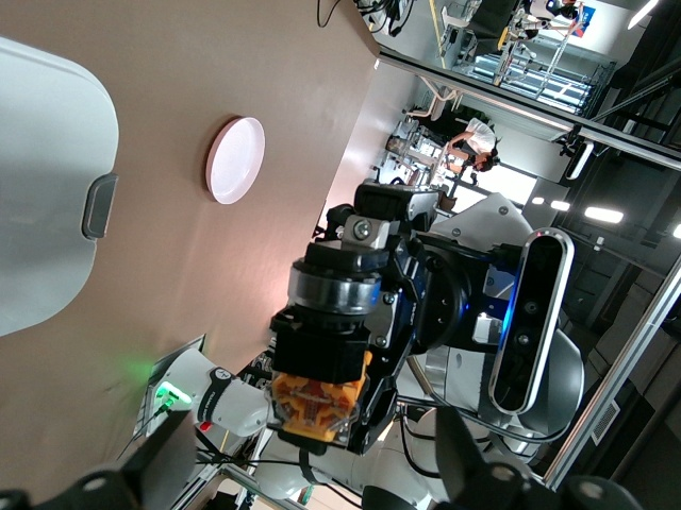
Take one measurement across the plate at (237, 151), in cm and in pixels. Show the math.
Actual span ≈ 17.9 cm
Edges: (218, 201), (251, 118)
Span in pixels = √((251 - 218)² + (201 - 118)²) = 89 px
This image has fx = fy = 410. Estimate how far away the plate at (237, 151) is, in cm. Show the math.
Distance from the camera = focal length · actual span / span in pixels = 410 · 17.9 / 89 = 82.5 cm
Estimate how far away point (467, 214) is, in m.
0.306
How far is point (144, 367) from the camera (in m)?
0.874
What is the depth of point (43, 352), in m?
0.618
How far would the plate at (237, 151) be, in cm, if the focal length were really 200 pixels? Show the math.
Distance from the camera = focal length · actual span / span in pixels = 200 · 17.9 / 89 = 40.2 cm
